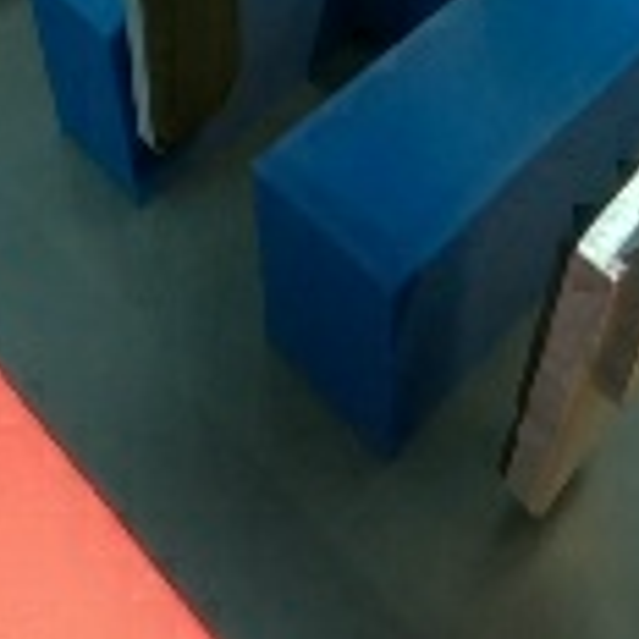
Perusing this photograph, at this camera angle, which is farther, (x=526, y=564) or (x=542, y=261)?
(x=542, y=261)

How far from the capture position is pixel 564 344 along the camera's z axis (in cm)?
11.9

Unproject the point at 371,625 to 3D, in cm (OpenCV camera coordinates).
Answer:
(0.8, 3.4, 12.5)

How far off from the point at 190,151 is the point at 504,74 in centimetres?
6.9

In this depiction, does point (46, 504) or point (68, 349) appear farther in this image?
point (68, 349)

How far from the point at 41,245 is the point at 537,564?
0.10 m

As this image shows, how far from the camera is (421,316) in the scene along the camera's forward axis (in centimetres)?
12.7

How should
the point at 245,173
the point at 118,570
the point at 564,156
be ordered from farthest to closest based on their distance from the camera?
the point at 245,173
the point at 564,156
the point at 118,570

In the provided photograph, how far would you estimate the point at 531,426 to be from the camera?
130 mm

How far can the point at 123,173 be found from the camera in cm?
17.7

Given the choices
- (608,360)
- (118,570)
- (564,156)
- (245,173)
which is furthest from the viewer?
(245,173)

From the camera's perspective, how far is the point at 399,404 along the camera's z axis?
13.5 centimetres

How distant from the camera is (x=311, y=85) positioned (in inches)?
7.72

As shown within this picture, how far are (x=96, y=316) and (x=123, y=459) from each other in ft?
0.09

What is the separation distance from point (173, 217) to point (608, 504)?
92 millimetres

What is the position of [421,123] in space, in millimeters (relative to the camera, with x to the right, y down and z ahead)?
(16, -23, 139)

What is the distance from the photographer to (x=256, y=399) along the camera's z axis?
0.15 meters

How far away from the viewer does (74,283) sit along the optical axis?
0.544 feet

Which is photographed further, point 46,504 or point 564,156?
point 564,156

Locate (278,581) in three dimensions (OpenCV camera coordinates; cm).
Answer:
(-0.6, 3.0, 13.0)

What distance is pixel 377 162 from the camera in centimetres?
13.5

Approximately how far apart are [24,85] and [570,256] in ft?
0.45

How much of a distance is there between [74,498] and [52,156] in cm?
12.5
